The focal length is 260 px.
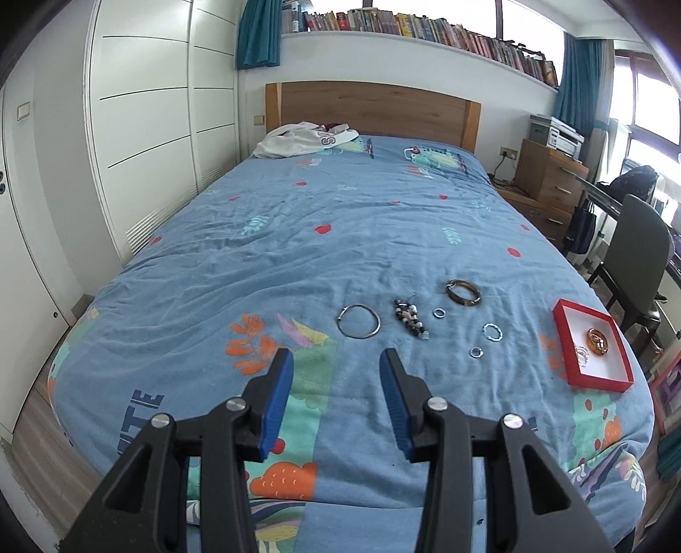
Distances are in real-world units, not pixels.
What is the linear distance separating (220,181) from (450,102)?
1.624 meters

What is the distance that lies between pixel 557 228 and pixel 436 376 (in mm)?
2072

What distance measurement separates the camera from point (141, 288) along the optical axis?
0.476 m

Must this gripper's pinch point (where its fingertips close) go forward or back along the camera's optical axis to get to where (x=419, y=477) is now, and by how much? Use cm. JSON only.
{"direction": "forward", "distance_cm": 10.3}

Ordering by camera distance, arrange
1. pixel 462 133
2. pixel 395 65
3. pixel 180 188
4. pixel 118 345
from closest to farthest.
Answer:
1. pixel 118 345
2. pixel 180 188
3. pixel 395 65
4. pixel 462 133

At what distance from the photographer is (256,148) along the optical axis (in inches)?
53.52

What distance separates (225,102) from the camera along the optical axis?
142.0 centimetres

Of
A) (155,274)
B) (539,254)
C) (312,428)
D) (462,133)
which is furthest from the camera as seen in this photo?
(462,133)

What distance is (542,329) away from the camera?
0.403 meters

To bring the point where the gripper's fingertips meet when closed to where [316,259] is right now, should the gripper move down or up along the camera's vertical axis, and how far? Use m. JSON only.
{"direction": "up", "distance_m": 0.090}

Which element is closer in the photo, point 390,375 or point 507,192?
point 390,375

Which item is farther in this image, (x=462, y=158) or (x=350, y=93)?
(x=350, y=93)

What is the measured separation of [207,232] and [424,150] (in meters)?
1.303

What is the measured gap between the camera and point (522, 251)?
641 mm

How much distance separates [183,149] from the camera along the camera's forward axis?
3.653 ft

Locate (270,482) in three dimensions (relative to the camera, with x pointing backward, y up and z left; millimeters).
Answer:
(-225, -219, 75)

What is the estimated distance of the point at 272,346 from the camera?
0.379 m

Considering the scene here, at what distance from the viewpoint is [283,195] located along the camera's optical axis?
822 mm

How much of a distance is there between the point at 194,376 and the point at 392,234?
0.531 m

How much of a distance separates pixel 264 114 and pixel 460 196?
1577 mm

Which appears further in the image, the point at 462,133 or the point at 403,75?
the point at 462,133

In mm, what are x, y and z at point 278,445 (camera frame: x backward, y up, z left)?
(-267, -191, 70)

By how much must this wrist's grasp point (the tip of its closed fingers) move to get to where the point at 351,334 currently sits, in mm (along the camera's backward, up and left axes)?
(-275, -40, -23)

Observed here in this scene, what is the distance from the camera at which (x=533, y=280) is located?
1.722ft

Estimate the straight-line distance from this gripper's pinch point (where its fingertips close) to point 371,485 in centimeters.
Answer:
21.6

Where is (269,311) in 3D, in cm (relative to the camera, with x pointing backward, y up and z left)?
(-42.7, -4.1, 11.3)

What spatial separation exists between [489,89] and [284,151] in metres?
1.607
